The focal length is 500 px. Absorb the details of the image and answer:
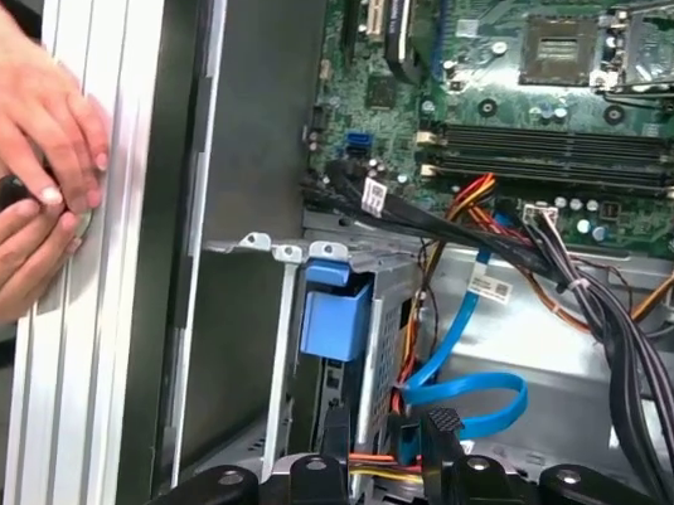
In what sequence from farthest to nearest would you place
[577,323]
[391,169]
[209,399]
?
[391,169] → [577,323] → [209,399]

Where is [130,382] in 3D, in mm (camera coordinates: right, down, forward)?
(-90, 57, 222)

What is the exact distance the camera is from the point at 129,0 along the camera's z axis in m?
0.433

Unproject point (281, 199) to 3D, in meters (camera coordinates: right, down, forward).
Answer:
(-0.035, -0.034, 0.319)

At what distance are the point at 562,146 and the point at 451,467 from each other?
237mm

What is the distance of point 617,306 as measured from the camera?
24.1cm

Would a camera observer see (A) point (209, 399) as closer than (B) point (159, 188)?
No

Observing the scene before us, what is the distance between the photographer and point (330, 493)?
10.0cm

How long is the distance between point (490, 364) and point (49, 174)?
375mm

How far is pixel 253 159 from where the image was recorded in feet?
0.870

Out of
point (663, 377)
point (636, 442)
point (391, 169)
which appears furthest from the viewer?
point (391, 169)

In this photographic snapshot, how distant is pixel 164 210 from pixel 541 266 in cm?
18.6

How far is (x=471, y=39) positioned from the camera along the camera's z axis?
31.7 cm

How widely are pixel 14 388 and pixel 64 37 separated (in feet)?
1.104

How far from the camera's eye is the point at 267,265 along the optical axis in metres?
0.331

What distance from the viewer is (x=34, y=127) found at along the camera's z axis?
1.320 ft

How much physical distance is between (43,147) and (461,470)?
1.358 ft

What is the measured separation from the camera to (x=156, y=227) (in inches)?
8.45

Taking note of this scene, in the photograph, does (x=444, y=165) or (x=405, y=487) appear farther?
(x=444, y=165)

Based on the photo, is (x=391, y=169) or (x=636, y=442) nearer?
(x=636, y=442)

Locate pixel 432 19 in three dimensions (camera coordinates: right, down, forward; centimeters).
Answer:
(5.8, -14.2, 29.7)

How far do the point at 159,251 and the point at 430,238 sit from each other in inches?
5.47

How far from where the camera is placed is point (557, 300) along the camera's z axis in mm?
315
